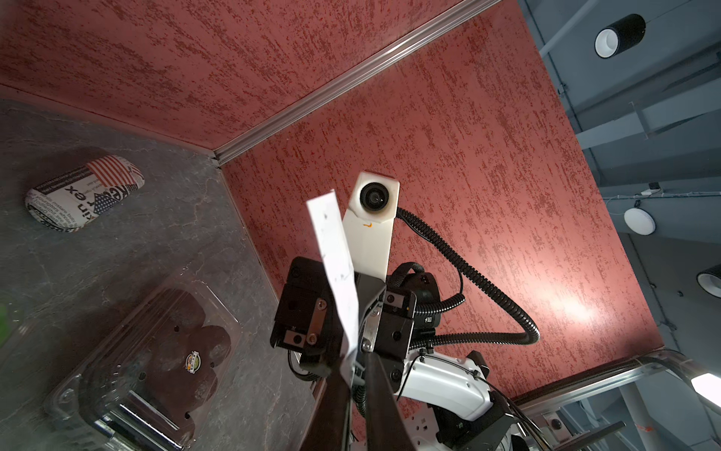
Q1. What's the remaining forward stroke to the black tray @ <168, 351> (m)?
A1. 0.148 m

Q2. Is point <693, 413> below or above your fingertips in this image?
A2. Below

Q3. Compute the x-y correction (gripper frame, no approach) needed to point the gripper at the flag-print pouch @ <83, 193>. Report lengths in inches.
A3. 14.3 in left / 1.2 in down

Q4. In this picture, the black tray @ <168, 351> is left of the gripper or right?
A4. Left

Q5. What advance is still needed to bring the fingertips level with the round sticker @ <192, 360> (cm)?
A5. 15.6 cm

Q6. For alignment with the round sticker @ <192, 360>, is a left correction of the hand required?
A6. Yes

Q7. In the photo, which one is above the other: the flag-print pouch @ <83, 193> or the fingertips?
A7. The flag-print pouch @ <83, 193>

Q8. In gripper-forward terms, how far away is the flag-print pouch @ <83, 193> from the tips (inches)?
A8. 10.0 in

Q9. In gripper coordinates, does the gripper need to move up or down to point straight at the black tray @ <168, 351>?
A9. Down

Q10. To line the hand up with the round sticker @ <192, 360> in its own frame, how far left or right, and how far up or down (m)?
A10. 0.216 m left / 0.209 m down

